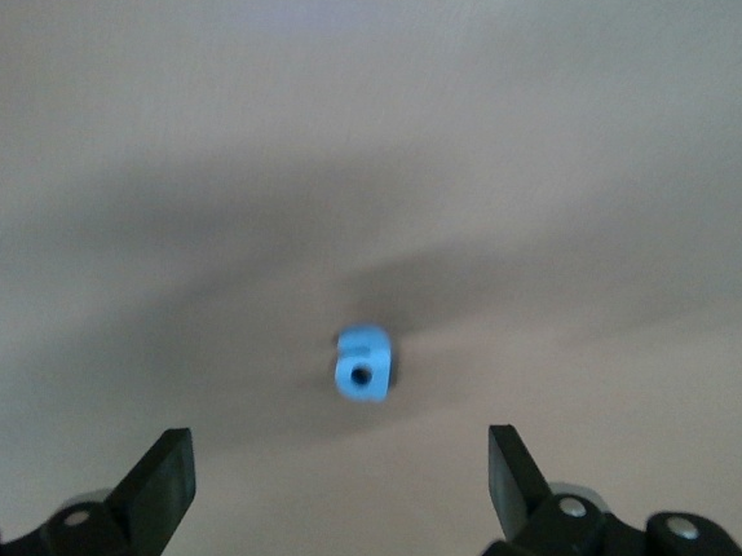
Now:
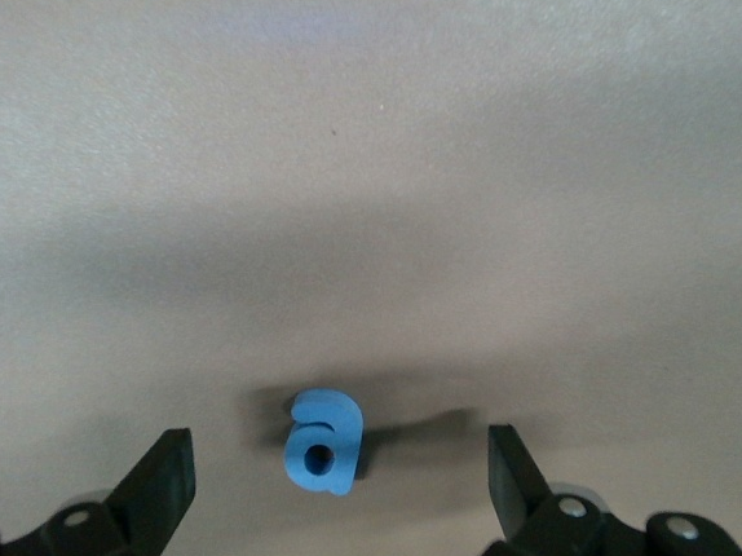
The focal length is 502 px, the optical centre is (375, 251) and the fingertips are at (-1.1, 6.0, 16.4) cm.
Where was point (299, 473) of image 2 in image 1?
[346, 389]
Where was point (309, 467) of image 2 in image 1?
[354, 384]
